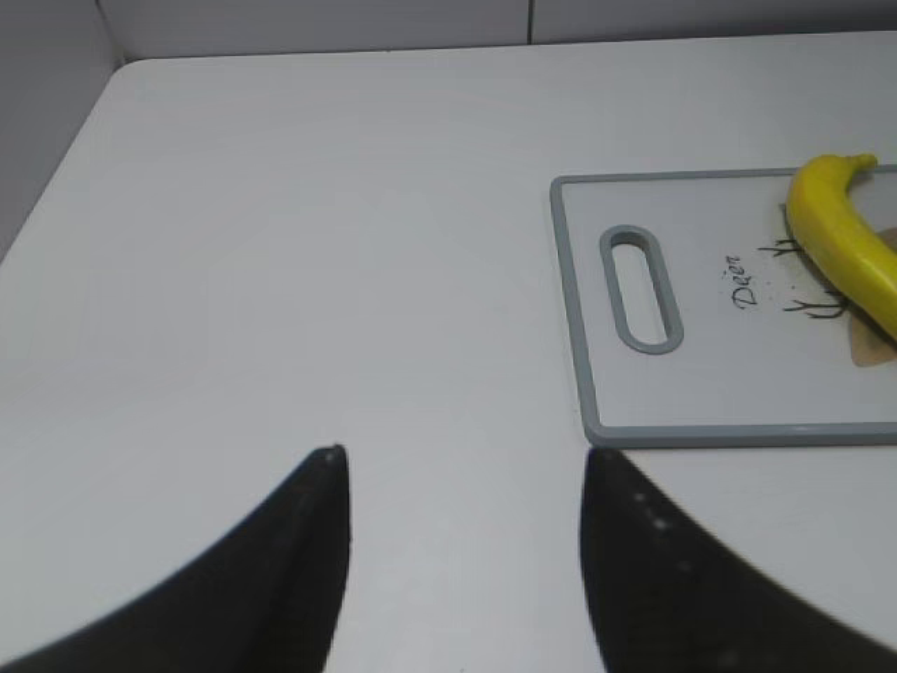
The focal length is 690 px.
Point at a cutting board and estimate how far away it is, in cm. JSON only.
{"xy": [711, 332], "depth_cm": 41.8}
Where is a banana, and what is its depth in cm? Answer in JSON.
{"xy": [830, 230], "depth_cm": 43.0}
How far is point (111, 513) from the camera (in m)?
0.366
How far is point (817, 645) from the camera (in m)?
0.064
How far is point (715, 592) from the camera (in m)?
0.075
